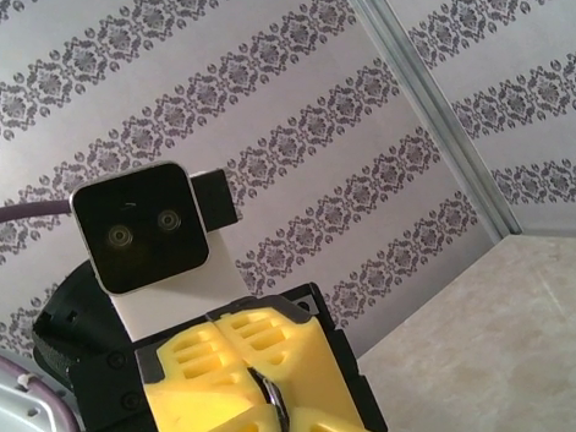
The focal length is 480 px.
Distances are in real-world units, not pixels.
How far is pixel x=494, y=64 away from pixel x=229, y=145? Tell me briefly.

Roughly 400 mm in a straight line.

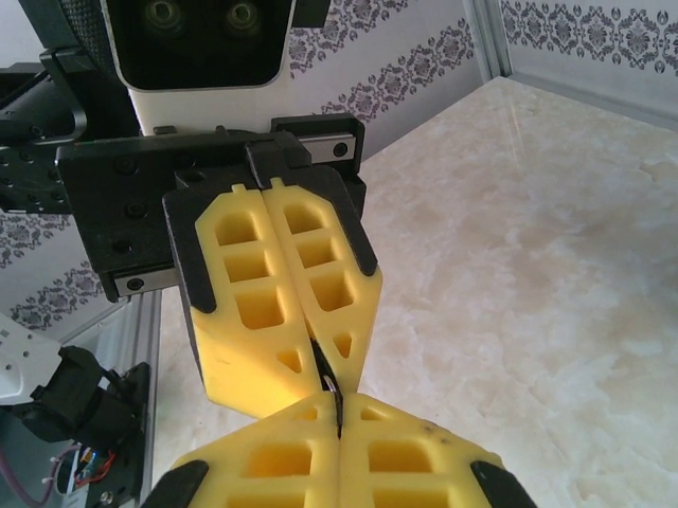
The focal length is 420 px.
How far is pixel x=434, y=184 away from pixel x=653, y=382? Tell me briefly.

Roughly 360 mm in a straight line.

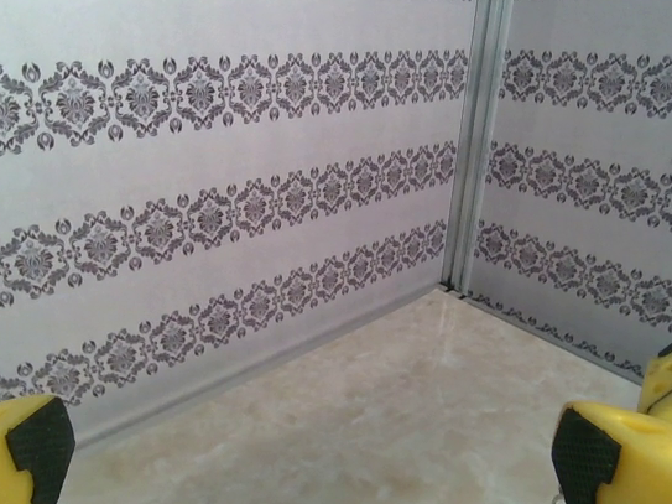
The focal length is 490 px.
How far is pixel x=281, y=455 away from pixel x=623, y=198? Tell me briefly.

Roughly 541 mm in a straight line.

